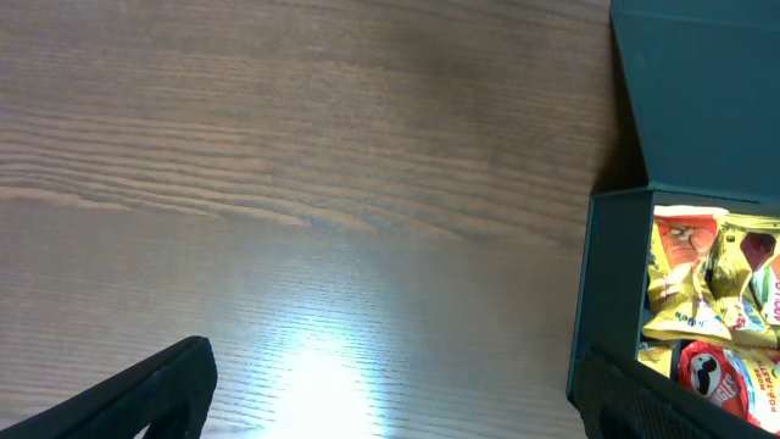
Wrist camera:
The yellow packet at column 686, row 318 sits 31.3 centimetres from the gripper's fingertips.
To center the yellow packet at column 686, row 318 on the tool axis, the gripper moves 22.9 centimetres right and 13.0 centimetres down.
